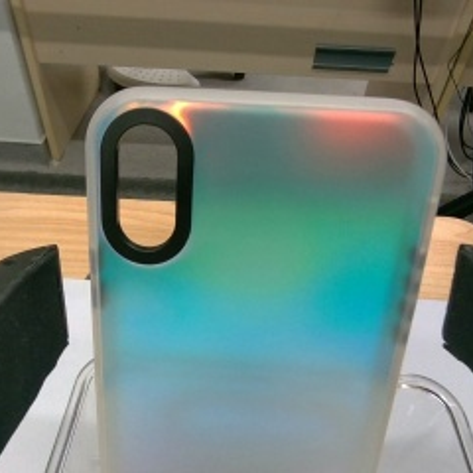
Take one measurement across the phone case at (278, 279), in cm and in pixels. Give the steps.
Real size ≈ 7.3 cm
Edge pixels: (91, 279), (418, 279)
Size in the image = 418 - 91 = 327 px
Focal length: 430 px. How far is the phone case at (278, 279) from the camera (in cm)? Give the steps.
Distance from the camera = focal length × real size / size in the image = 430 × 7.3 / 327 = 9.6 cm
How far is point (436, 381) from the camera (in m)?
0.193
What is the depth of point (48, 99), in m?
1.321
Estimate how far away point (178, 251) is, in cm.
9.5
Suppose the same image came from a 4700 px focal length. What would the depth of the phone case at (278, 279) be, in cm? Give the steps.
Distance from the camera = focal length × real size / size in the image = 4700 × 7.3 / 327 = 104.9 cm
